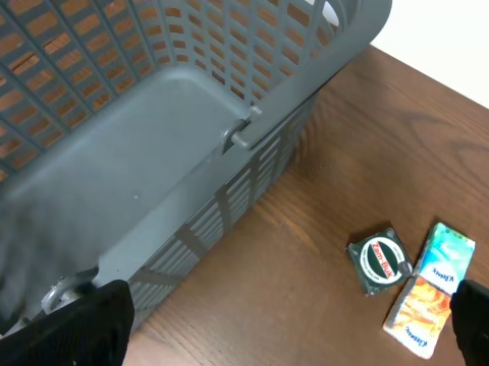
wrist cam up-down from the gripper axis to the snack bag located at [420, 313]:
down by 23 cm
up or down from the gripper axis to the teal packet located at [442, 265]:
down
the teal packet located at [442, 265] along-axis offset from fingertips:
24 cm
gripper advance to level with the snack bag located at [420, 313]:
20 cm
